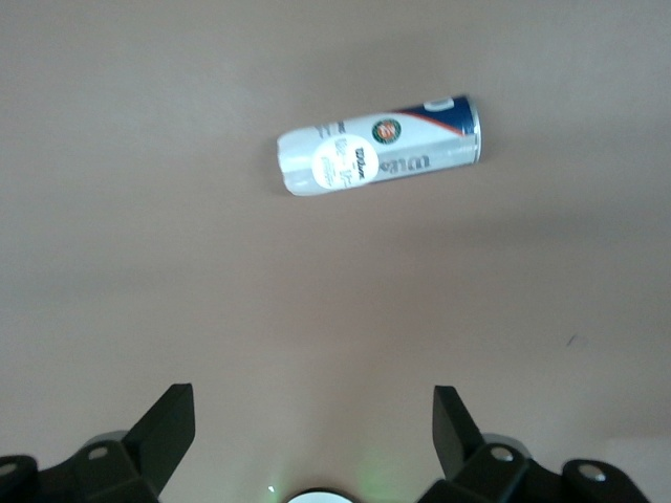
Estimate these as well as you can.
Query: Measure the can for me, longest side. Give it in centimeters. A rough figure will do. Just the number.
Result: 21
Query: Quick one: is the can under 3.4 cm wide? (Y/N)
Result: N.
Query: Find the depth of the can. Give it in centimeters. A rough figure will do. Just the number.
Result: 41
